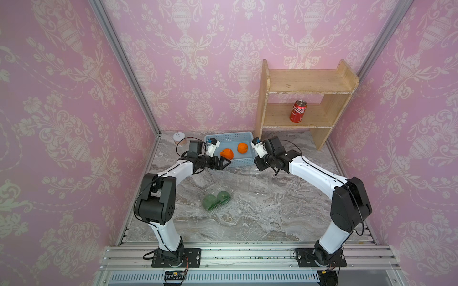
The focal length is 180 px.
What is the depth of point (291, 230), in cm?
83.3
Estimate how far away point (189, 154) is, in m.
0.775
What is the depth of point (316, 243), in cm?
67.1
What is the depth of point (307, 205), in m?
0.907
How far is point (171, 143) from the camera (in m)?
1.167
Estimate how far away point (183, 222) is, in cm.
85.2
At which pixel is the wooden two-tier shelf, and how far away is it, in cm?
(321, 118), 99.8 cm
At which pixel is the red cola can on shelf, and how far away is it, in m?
(296, 116), 0.950 m
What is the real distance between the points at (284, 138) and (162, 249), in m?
0.933
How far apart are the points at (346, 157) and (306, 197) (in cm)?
40.2
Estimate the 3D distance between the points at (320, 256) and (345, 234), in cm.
20.6
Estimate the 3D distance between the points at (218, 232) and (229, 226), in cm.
5.9
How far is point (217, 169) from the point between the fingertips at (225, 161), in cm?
10.0
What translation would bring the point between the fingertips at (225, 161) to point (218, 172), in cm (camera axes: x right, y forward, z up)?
-4.4, 8.7, -7.0
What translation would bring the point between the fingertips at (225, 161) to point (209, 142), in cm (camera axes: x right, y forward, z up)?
-7.1, -7.1, 10.1
